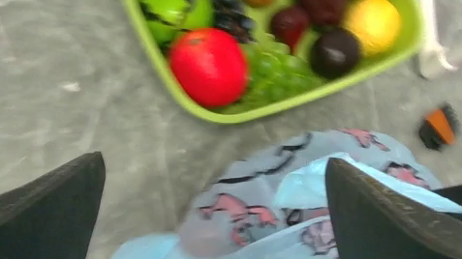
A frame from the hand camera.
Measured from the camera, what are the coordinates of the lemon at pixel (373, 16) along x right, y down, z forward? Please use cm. (17.7, -12.3, 51.9)
